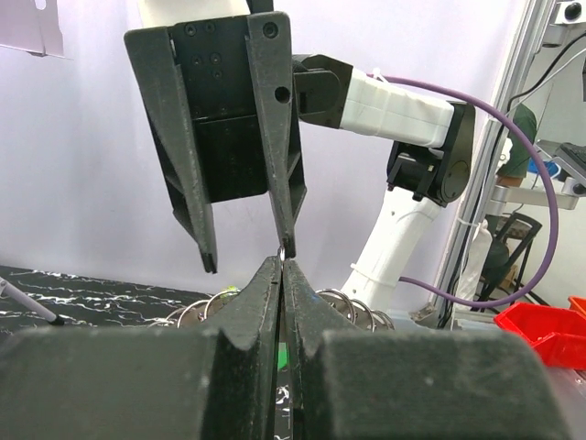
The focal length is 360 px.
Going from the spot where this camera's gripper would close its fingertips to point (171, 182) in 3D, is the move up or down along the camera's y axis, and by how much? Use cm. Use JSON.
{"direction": "up", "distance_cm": 4.1}

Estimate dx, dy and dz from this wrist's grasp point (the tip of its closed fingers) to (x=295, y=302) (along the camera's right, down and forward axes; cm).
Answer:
(0.4, 0.2, -5.7)

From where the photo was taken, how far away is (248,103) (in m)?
0.200

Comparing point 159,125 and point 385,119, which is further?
point 385,119

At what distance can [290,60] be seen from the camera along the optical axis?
182 mm

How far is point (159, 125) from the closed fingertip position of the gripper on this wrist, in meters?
0.092

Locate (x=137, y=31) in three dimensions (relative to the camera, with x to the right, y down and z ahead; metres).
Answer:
(-0.071, -0.091, 0.170)

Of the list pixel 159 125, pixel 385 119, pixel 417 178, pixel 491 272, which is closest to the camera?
pixel 159 125

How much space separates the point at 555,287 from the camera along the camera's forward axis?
238.7 cm

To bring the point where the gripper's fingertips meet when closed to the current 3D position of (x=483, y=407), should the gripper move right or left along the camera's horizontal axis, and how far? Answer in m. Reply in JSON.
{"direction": "right", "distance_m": 0.018}

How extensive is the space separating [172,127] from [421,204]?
37.1 centimetres

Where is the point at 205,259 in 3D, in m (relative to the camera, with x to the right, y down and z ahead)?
(-0.035, 0.016, 0.156)

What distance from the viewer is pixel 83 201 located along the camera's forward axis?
2.503 feet

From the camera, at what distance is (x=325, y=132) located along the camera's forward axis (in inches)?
27.99

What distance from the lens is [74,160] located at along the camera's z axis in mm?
735

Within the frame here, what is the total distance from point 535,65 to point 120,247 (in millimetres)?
897

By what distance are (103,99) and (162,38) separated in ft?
2.005

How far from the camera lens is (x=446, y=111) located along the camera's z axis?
16.60 inches

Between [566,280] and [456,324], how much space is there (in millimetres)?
2098

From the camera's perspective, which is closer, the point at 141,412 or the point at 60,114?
the point at 141,412

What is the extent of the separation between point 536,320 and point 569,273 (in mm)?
1964

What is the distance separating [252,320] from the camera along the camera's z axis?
0.083 meters

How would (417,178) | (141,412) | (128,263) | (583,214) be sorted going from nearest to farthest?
(141,412) < (417,178) < (128,263) < (583,214)

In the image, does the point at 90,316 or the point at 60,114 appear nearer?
the point at 90,316

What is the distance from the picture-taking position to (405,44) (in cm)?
65.0

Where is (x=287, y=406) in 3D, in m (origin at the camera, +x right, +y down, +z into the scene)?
(0.001, 0.270, 0.526)

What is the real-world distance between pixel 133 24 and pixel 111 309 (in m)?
0.529
